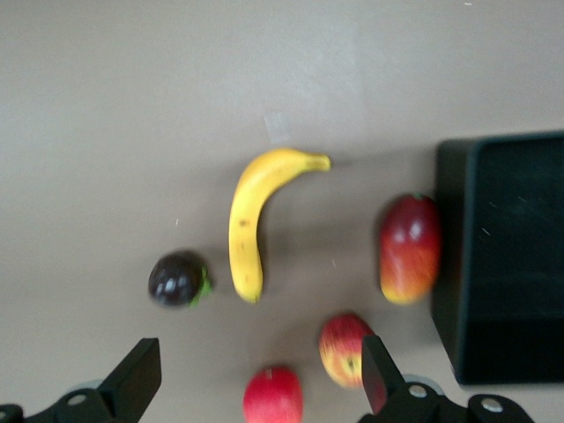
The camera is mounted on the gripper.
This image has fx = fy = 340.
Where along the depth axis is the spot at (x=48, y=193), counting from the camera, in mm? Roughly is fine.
The distance between the camera and the spot at (x=48, y=193) comes out to 402 mm.
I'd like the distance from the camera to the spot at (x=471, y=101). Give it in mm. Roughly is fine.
The spot at (x=471, y=101) has a depth from the camera of 344 mm.
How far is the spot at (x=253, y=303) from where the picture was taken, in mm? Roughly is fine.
The distance between the lens and the spot at (x=253, y=303) is 428 mm.
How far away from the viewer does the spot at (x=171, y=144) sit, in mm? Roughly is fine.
In camera coordinates, the spot at (x=171, y=144) has a depth of 376 mm.
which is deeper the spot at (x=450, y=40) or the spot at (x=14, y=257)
Of the spot at (x=450, y=40) and the spot at (x=14, y=257), the one farther from the camera is the spot at (x=14, y=257).
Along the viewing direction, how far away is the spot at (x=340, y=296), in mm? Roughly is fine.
The depth of the spot at (x=340, y=296) is 418 mm.
